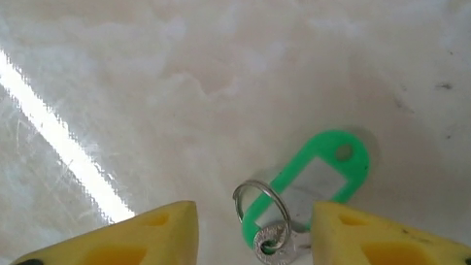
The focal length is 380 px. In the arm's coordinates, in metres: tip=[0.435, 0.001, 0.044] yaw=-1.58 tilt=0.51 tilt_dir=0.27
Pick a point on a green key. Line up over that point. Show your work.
Green key: pixel (319, 174)
Where the gripper would land: (267, 192)
Offset right in the image ≈ 0.016 m
Offset up in the image ≈ 0.006 m
Image right, in the arm's axes = (cos(yaw), sin(yaw)) = (cos(-1.58), sin(-1.58)) = (-0.009, -1.000)
Image up, in the arm's axes = (-sin(yaw), cos(yaw)) = (1.000, -0.009)
Move = offset right * image right + offset up * image up = 0.016 * (-0.009, -1.000) + 0.006 * (1.000, -0.009) = (0.006, -0.016) m
New position = tip + move = (0.435, 0.001) + (0.006, -0.016) = (0.441, -0.015) m
Distance to move = sqrt(0.006^2 + (-0.016)^2) = 0.017 m
Lined up to begin with (within 0.02 m)? 0.017 < 0.02, so yes
